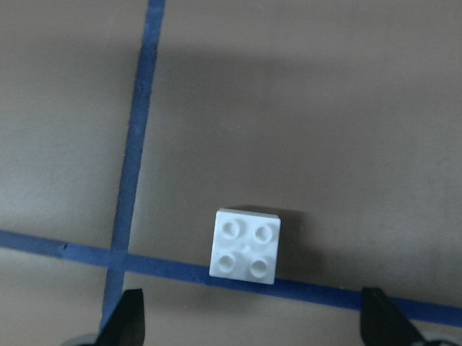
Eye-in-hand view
In which direction and by how much should the end effector translate sideways to align with the block in cm? Format: JSON Count right as positive. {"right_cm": -0.4}
In this picture, how far from the camera is the block in cm? Format: JSON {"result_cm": 16.5}
wrist cam: the block above or below the jaws' center line, how far
Measure in cm. Format: JSON Positive means down. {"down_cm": -2.2}
